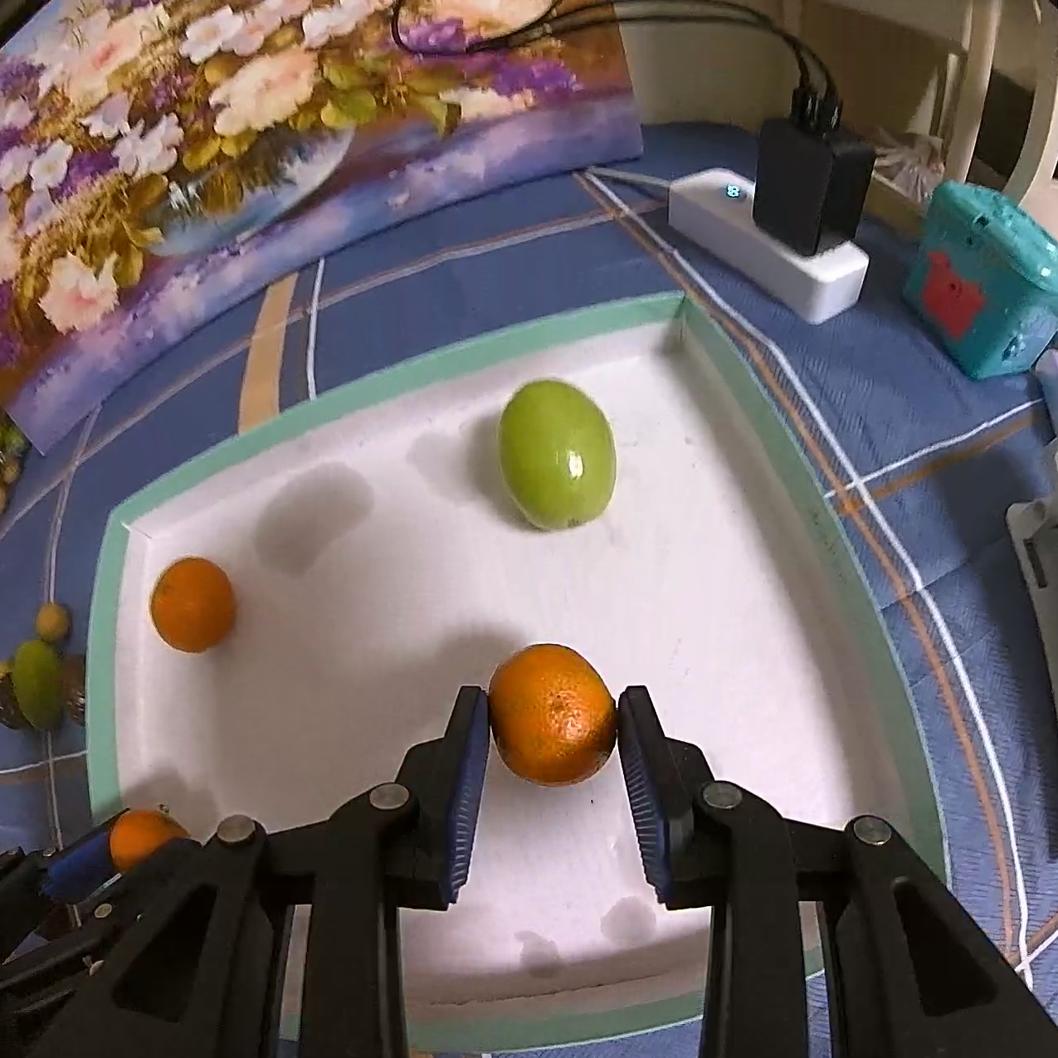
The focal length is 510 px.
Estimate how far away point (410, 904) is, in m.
0.065
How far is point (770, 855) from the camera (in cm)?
6.0
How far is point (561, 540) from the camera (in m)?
0.173
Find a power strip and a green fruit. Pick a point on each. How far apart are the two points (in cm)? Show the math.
Power strip: at (709, 204), depth: about 20.8 cm
Green fruit: at (557, 443), depth: about 14.8 cm
Difference in the image plane: about 17.6 cm
Depth difference = 20.8 - 14.8 = 6.0 cm
Total distance = sqrt(difference in the image plane^2 + depth difference^2) = sqrt(17.6^2 + 6.0^2) = 18.6 cm
